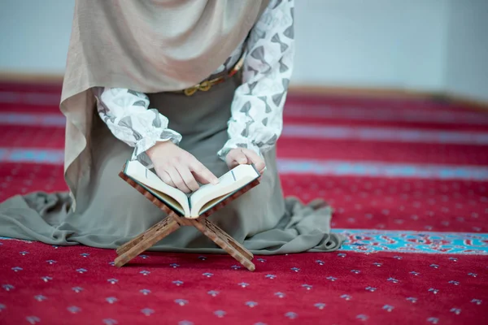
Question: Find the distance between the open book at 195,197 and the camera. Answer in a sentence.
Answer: Seen from the camera, the open book at 195,197 lies at a depth of 1.72 m.

